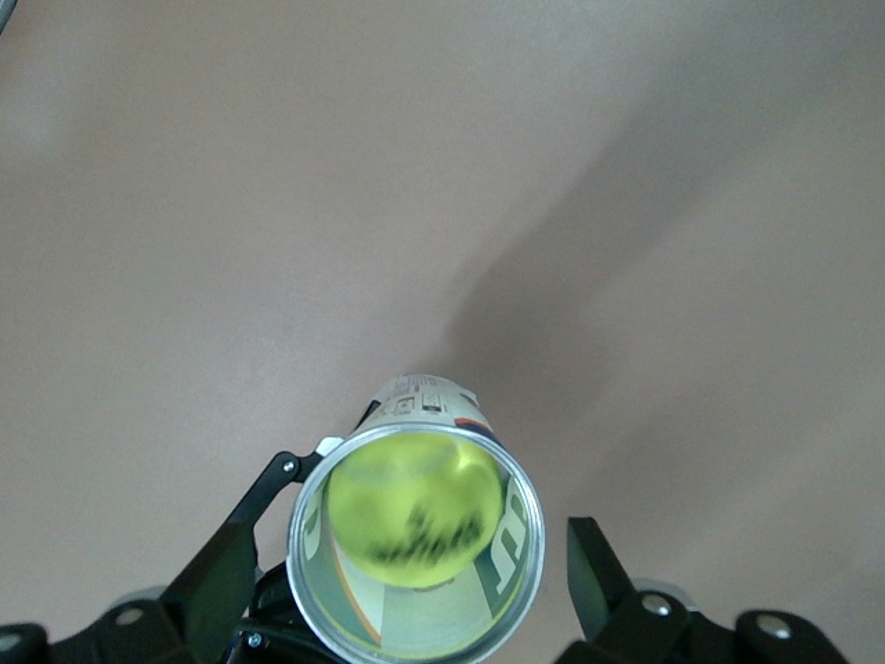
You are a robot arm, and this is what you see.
The can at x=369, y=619 lies ahead of the gripper tips, along the gripper axis, by 25 millimeters.
Relative to the gripper, the can is on the left.
Seen from the hand camera, aiming at the can calls for a shift down.
Ignoring sideways offset, the tennis ball is ahead of the fingertips along the gripper's pointing direction by 43 millimeters.
